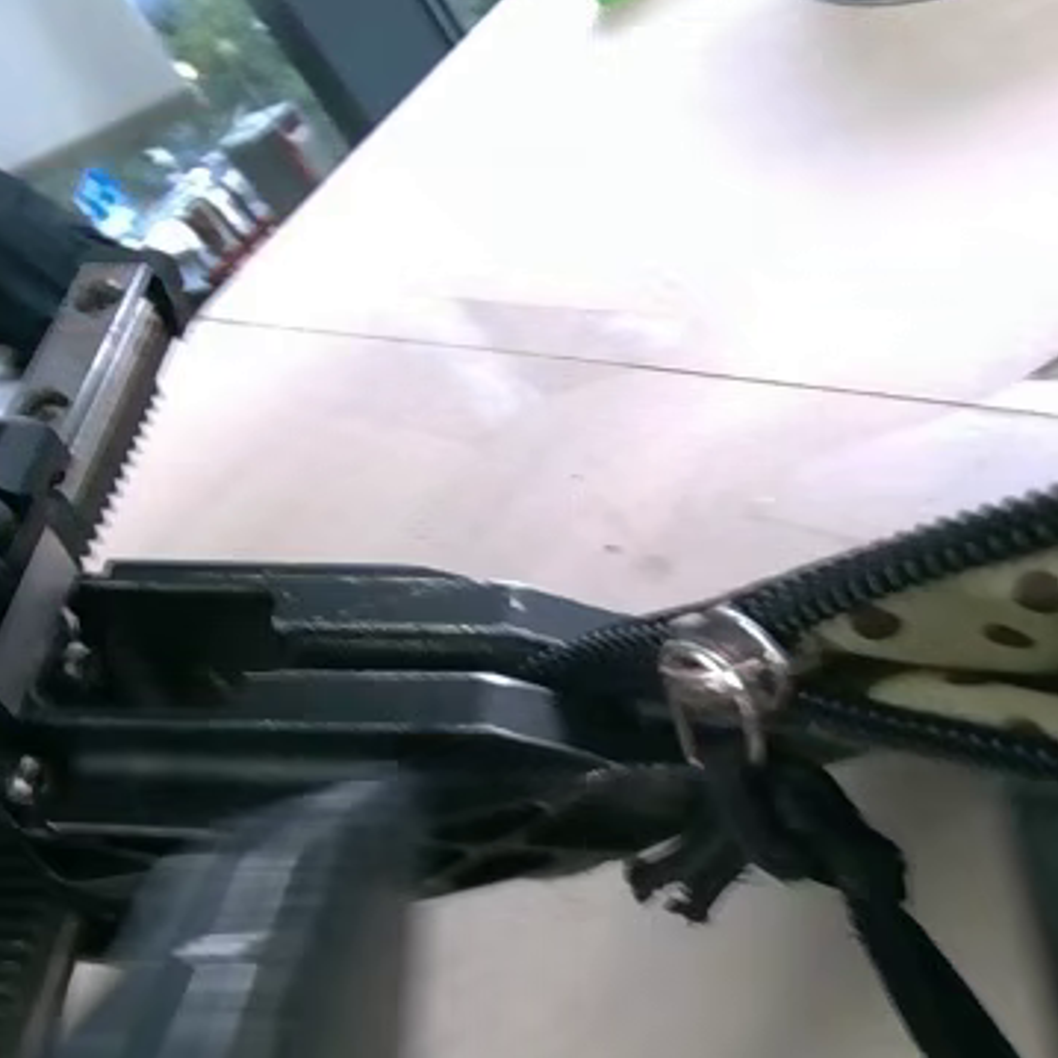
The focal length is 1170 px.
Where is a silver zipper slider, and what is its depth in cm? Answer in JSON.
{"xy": [726, 673], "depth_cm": 9.2}
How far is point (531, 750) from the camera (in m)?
0.10
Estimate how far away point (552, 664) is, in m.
0.11
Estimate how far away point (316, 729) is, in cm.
10.6
